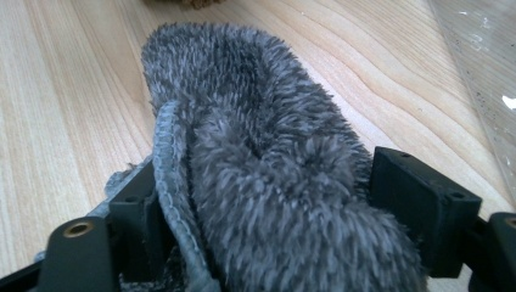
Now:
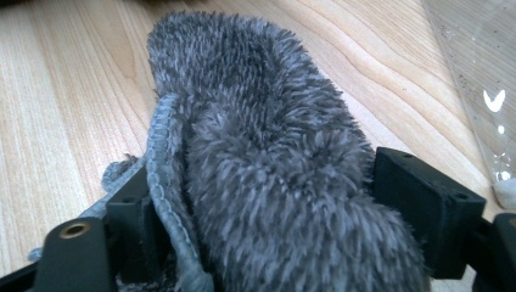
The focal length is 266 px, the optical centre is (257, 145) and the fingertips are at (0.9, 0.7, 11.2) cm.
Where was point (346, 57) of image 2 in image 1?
[358, 76]
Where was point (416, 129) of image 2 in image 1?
[434, 152]
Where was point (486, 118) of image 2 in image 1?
[507, 139]
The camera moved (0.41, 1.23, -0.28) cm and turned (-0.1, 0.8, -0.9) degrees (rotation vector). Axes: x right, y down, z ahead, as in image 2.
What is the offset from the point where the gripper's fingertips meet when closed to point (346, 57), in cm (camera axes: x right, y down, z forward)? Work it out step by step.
Same point in image 1: (358, 76)
Lens distortion: small
Corrected for the turn = (358, 76) rotated by (0.1, -0.8, 0.9) degrees = (355, 77)
Parallax in y = 77 - 57 = 20 px
Pixels from centre = 77 - 145 = -68 px
Depth = (focal length * move down - pixels from centre * move ahead) / parallax = (266 * 1.23 - (-68) * (-0.28)) / 20 = (327.18 - 19.04) / 20 = 308.14 / 20 = 15.4 cm
Right of the camera = (x - centre x) * depth / focal length = (346 - 257) * 15.4 / 266 = 5.2 cm
Down from the camera = (y - centre y) * depth / focal length = (57 - 145) * 15.4 / 266 = -5.1 cm
Offset = (right, down, depth) - fingertips = (5.2, -5.1, 15.4) - (0.9, 0.7, 11.2) = (4.3, -5.8, 4.2) cm
Would closing now pinch that exact spot? no
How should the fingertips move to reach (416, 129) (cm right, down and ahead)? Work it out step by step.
Same point in image 1: (434, 152)
Lens distortion: small
Corrected for the turn = (434, 152) rotated by (0.1, -0.8, 0.9) degrees = (429, 154)
Parallax in y = 154 - 129 = 25 px
Pixels from centre = 154 - 145 = 9 px
Depth = (focal length * move down - pixels from centre * move ahead) / parallax = (266 * 1.23 - 9 * (-0.28)) / 25 = (327.18 - (-2.52)) / 25 = 329.7 / 25 = 13.2 cm
Right of the camera = (x - centre x) * depth / focal length = (416 - 257) * 13.2 / 266 = 7.9 cm
Down from the camera = (y - centre y) * depth / focal length = (129 - 145) * 13.2 / 266 = -0.8 cm
Offset = (right, down, depth) - fingertips = (7.9, -0.8, 13.2) - (0.9, 0.7, 11.2) = (7.0, -1.5, 2.0) cm
Would closing now pinch that exact spot? no
